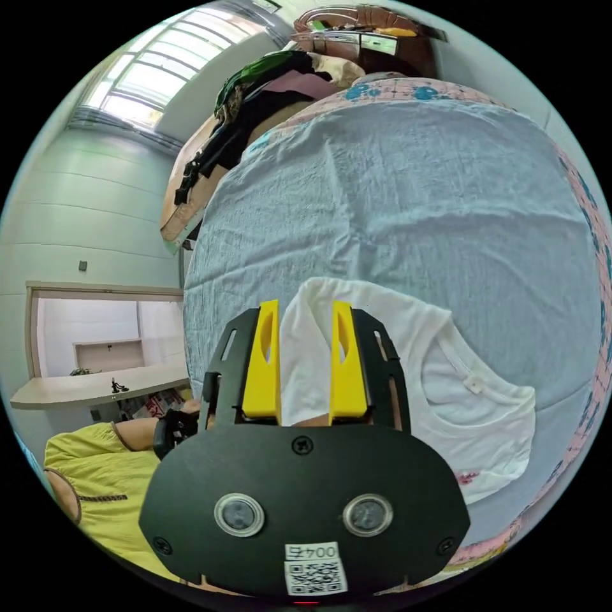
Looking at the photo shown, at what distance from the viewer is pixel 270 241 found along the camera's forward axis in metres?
0.318

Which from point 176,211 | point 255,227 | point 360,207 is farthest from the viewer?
point 176,211

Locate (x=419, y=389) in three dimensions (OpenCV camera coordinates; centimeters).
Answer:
(15.0, 10.5, 19.9)

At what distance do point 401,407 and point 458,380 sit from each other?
0.674 feet

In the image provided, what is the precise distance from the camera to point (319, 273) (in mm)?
275

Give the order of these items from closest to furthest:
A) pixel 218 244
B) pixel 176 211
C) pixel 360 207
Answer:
pixel 360 207, pixel 218 244, pixel 176 211

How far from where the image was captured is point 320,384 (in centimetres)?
26.5

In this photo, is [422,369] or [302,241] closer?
[422,369]

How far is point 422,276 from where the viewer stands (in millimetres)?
204

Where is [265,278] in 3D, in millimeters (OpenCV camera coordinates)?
(-80, -61, 327)

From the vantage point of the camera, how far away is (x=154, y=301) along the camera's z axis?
2227mm

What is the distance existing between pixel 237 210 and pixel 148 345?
294.5cm

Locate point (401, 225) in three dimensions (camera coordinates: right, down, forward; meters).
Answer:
(0.131, -0.119, 0.213)

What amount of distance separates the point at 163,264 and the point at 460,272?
2953 mm

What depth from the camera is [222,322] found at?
393 mm

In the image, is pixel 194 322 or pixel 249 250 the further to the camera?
pixel 194 322

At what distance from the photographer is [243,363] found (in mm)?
75

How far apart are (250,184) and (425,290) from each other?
42.4 cm

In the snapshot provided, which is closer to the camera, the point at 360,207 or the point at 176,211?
the point at 360,207

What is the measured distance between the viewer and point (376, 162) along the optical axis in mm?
220

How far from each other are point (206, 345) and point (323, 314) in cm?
35.4

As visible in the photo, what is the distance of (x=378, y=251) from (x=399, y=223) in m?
0.052

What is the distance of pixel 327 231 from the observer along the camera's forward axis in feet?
0.868
